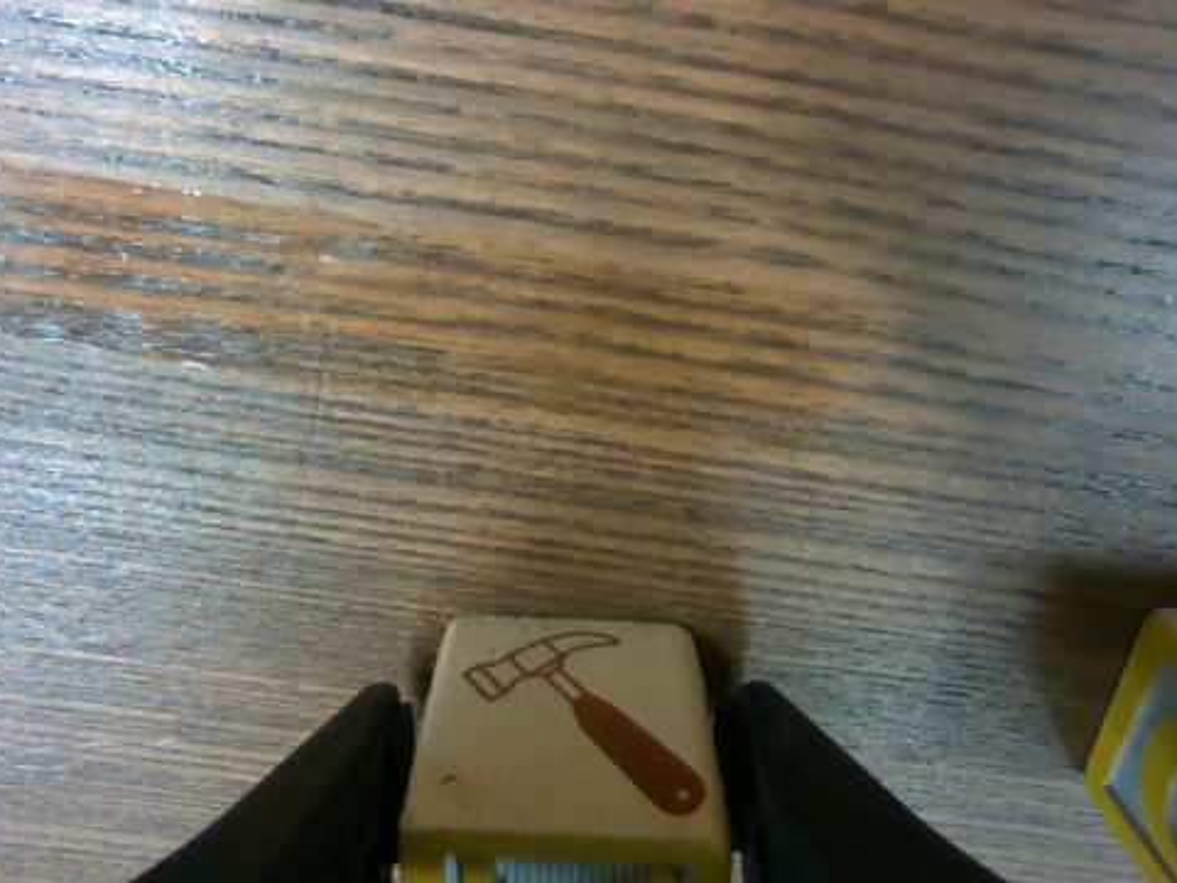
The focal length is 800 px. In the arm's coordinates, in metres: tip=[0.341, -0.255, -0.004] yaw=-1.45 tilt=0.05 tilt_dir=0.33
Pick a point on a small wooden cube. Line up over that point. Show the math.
Small wooden cube: at (565, 776)
Going straight down, the gripper lands at: (569, 691)
Offset right in the image ~ 0.000 m
Offset up in the image ~ 0.009 m (measured in the arm's xy plane; from this camera angle, the point appears below the landing spot)
Image right, in the arm's axes = (cos(yaw), sin(yaw)) = (cos(-1.45), sin(-1.45)) = (0.121, -0.993)
Image up, in the arm's axes = (-sin(yaw), cos(yaw)) = (0.993, 0.121)
Move = offset right * image right + offset up * image up = 0.000 * (0.121, -0.993) + 0.009 * (0.993, 0.121) = (0.009, 0.001) m
New position = tip + move = (0.341, -0.255) + (0.009, 0.001) = (0.350, -0.254) m
Distance to move = sqrt(0.009**2 + 0.001**2) = 0.009 m
Lined up already (within 0.02 m)? 0.009 < 0.02, so yes
